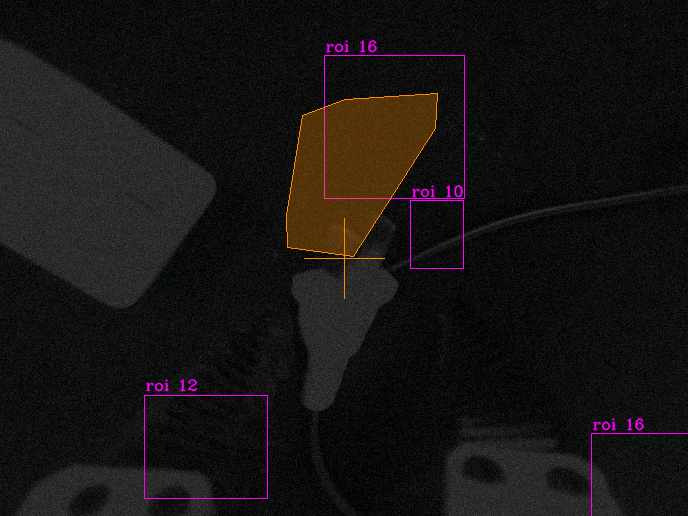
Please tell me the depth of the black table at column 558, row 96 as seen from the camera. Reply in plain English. It's 12.0 centimetres away.
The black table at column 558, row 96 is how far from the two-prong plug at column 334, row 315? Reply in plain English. 7.7 centimetres
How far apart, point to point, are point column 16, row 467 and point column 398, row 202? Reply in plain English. Around 11.7 centimetres, point to point.
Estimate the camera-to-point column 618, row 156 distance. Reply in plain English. 12.8 centimetres or so.
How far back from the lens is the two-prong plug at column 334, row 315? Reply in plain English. I'd say 11.2 centimetres.
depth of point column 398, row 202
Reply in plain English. 12.1 centimetres or so.
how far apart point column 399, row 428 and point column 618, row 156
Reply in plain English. Straight line: 9.4 centimetres.
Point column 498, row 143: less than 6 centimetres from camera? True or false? false
